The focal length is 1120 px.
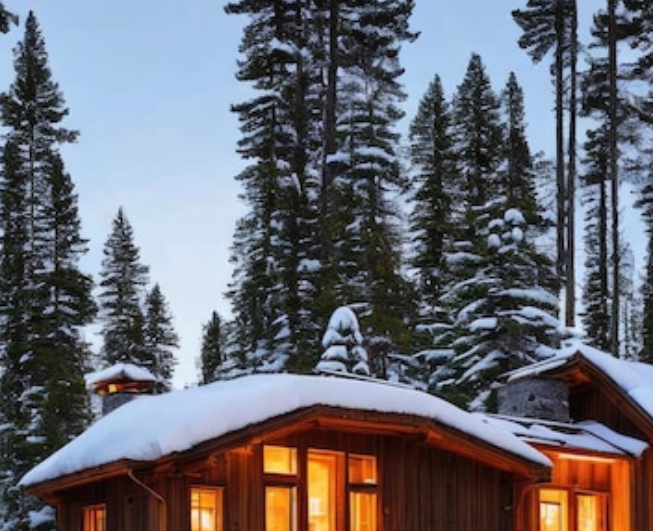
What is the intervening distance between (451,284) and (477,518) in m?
16.8

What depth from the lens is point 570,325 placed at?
123 ft

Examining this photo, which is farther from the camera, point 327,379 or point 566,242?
point 566,242

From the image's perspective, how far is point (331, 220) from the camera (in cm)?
3288

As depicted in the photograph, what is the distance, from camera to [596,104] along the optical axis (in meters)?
39.1

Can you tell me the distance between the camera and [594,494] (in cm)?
2711

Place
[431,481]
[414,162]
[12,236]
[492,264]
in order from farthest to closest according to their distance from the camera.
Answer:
1. [414,162]
2. [12,236]
3. [492,264]
4. [431,481]

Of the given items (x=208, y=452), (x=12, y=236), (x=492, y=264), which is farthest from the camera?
(x=12, y=236)

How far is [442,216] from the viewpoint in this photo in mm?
42112

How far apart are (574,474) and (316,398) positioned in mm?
8864

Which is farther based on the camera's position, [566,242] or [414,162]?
[414,162]

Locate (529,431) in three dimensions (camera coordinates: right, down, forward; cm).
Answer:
(468, 382, 2598)

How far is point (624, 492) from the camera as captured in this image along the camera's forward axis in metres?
27.3

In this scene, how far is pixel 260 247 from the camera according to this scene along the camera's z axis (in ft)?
118

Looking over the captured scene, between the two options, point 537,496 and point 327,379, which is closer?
point 327,379

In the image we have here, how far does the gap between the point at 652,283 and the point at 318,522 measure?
103ft

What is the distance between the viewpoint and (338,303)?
31.5m

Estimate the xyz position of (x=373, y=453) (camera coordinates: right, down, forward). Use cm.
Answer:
(94, 371, 2230)

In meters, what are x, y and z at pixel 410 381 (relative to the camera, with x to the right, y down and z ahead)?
(3.11, 4.27, 41.52)

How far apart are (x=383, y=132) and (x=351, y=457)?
22.1 metres

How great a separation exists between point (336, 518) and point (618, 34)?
70.9 ft

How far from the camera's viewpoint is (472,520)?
23565 mm

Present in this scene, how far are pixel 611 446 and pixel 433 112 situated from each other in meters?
23.6
